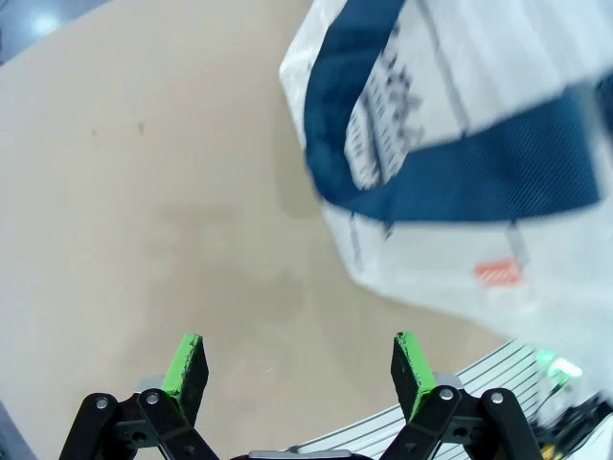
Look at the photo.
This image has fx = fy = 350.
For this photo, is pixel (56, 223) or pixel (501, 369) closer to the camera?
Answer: pixel (56, 223)
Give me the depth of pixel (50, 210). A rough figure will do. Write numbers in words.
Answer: thirty-four centimetres
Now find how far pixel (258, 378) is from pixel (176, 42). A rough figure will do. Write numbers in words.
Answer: forty-one centimetres
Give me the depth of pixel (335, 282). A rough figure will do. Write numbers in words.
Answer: thirty-eight centimetres
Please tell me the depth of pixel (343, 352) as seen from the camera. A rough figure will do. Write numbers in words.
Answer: thirty-eight centimetres
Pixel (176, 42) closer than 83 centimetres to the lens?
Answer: yes
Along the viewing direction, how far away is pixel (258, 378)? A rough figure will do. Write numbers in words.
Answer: thirty-seven centimetres
